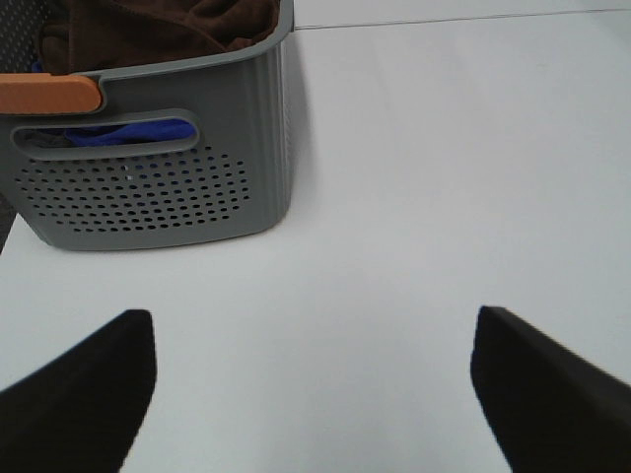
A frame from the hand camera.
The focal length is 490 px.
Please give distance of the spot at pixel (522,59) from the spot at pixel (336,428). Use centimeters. About 50.9 centimeters
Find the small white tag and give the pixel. Not in view
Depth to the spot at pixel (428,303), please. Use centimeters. About 40.2 centimeters
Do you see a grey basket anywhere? Yes
